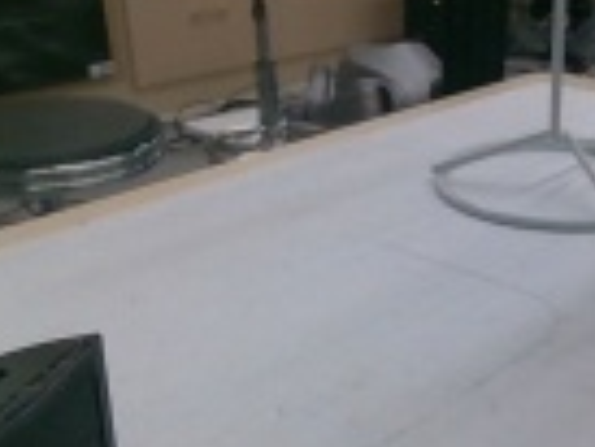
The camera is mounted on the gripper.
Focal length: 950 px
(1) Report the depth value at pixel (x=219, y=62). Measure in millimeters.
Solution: 3104 mm
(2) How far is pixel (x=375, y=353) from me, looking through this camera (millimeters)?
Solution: 348 mm
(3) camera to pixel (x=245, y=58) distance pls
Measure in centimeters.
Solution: 315.5 cm
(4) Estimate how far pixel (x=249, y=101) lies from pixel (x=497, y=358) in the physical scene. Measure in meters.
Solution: 2.789 m
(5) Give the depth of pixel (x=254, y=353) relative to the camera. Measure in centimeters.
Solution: 35.4 cm
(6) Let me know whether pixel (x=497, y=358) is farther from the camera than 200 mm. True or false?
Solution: true
